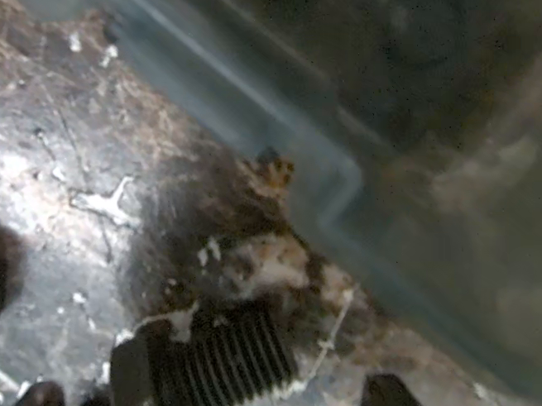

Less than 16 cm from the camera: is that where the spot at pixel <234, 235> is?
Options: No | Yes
Yes
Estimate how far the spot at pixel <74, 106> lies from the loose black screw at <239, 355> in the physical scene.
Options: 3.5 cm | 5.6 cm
5.6 cm
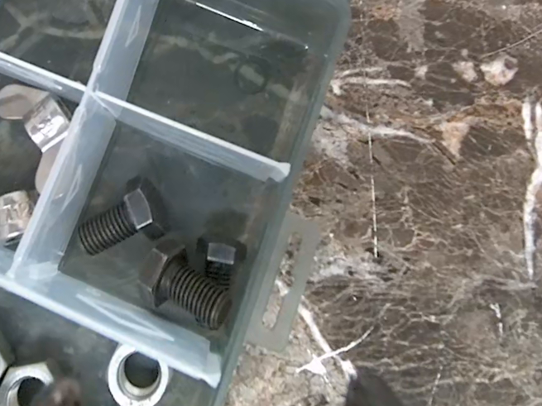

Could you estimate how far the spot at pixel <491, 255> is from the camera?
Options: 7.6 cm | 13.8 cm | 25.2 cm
25.2 cm
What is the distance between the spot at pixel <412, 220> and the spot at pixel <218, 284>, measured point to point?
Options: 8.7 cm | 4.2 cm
8.7 cm
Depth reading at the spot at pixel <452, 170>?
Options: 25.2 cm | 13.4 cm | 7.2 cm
25.2 cm
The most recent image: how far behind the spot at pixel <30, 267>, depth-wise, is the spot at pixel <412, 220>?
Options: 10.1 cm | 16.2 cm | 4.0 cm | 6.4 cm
6.4 cm
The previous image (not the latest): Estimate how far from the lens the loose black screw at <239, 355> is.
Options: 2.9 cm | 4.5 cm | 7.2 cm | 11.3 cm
11.3 cm
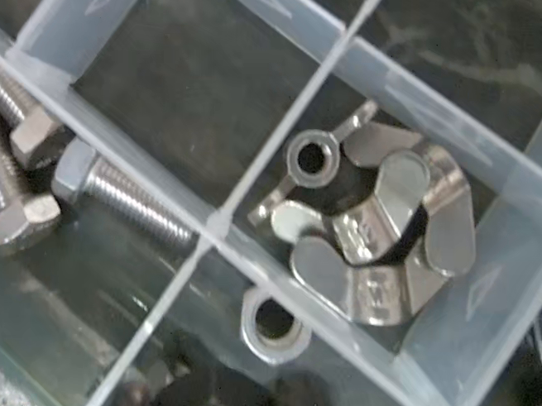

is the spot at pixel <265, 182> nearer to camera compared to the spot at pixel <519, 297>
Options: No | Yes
No
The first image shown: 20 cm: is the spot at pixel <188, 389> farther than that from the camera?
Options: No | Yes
No
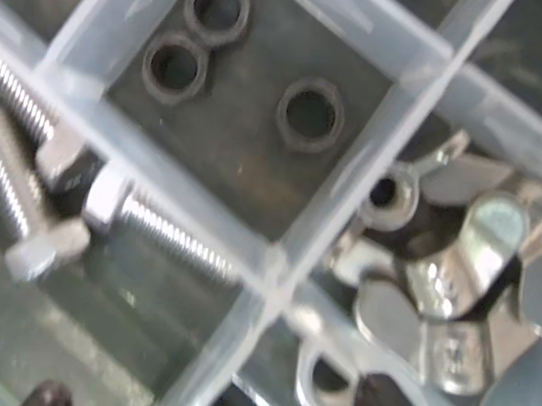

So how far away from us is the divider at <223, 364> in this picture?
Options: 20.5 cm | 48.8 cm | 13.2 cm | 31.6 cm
13.2 cm
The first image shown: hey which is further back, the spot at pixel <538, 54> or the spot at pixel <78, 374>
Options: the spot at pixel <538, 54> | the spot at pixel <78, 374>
the spot at pixel <78, 374>
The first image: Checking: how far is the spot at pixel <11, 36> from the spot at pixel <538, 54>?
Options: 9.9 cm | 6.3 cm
9.9 cm
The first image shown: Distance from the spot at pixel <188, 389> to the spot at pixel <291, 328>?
2.5 cm
